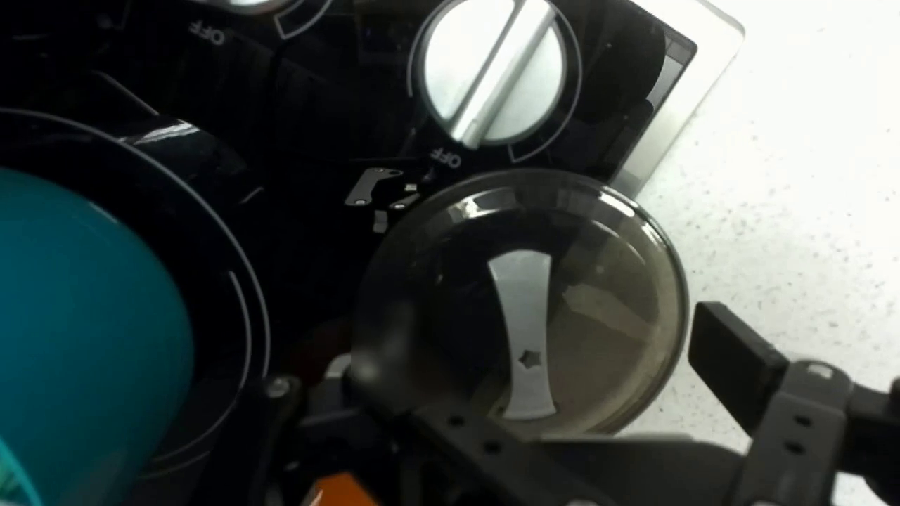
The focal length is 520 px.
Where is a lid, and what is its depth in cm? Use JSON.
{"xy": [523, 290], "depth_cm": 15.9}
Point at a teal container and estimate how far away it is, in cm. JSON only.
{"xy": [95, 324], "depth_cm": 12.3}
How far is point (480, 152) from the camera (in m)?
0.158
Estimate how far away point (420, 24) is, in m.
0.143
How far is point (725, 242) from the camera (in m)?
0.176
